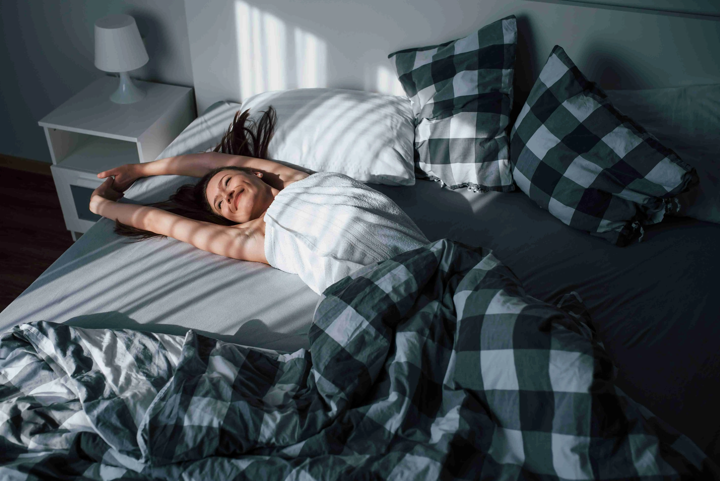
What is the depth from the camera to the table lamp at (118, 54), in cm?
199.4
